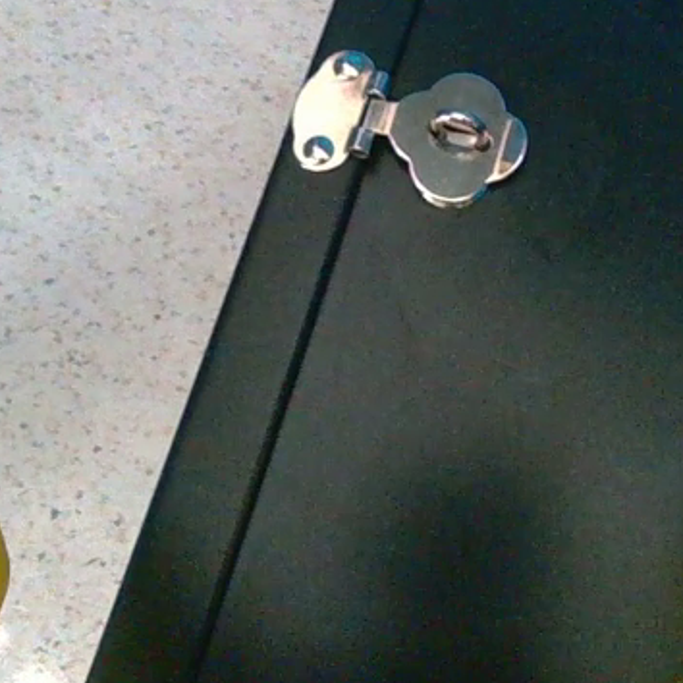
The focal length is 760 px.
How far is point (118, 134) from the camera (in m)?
0.347
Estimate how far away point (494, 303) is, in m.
0.116
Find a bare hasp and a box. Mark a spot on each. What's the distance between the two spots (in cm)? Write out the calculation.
Bare hasp: pixel (423, 134), depth: about 12.3 cm
Box: pixel (597, 76), depth: about 12.7 cm
Gap in the image plane: about 3.1 cm
Depth gap = 12.7 - 12.3 = 0.4 cm
Straight-line distance = sqrt(gap in the image plane^2 + depth gap^2) = sqrt(3.1^2 + 0.4^2) = 3.1 cm
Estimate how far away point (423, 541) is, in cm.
10.6
